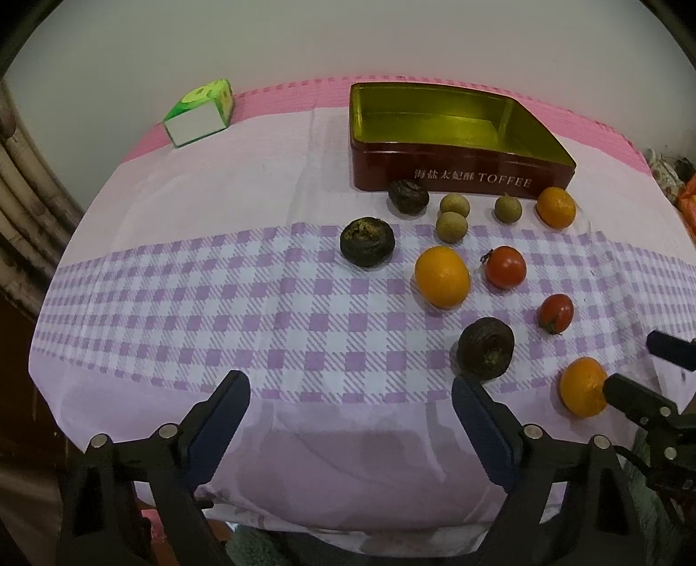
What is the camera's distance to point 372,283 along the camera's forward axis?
0.191 meters

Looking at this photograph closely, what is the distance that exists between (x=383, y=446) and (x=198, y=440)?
0.109m

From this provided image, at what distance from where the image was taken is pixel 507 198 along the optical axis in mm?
203

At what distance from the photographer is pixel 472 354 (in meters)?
0.139

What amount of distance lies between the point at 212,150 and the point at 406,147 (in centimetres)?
27.6

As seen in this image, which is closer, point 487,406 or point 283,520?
point 487,406

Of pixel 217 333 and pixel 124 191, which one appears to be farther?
pixel 124 191

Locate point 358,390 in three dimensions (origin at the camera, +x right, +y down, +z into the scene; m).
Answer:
(0.006, 0.064, 0.155)

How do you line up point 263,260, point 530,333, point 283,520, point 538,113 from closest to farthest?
point 283,520
point 530,333
point 263,260
point 538,113

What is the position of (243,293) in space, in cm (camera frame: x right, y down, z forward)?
(-7.8, 0.8, 19.4)

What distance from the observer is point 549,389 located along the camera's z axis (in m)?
0.141

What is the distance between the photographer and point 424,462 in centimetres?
12.9

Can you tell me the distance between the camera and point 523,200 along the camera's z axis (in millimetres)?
229

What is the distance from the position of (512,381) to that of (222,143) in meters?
0.425

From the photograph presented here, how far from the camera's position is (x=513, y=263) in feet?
0.541

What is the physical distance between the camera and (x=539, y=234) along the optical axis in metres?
0.206

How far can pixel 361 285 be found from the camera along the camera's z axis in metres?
0.191

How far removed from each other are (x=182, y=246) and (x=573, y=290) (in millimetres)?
355

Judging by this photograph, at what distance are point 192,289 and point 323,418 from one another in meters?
0.146

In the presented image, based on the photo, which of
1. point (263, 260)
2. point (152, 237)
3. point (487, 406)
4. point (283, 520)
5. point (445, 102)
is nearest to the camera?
point (487, 406)

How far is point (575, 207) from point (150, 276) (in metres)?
0.410

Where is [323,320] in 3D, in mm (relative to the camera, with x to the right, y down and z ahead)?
(-16, 25, 180)

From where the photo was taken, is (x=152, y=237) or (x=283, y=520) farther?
(x=152, y=237)
